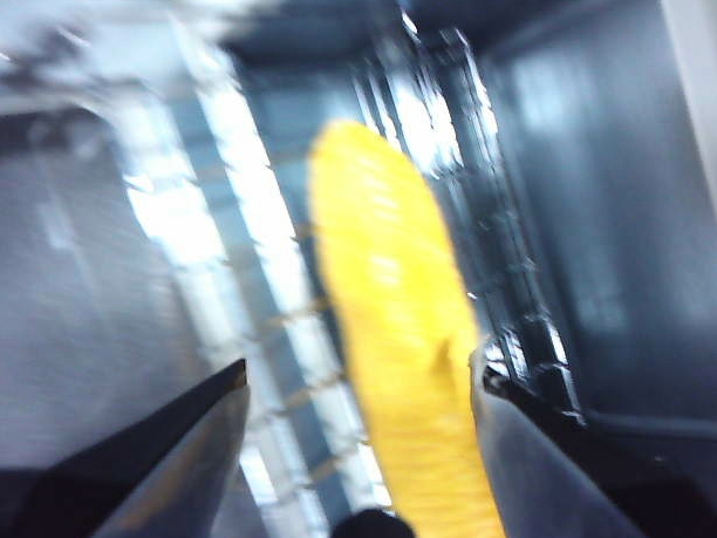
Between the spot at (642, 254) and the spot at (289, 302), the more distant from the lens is the spot at (642, 254).
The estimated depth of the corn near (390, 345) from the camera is 16.9 centimeters.
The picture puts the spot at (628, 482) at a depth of 7.6 centimeters.
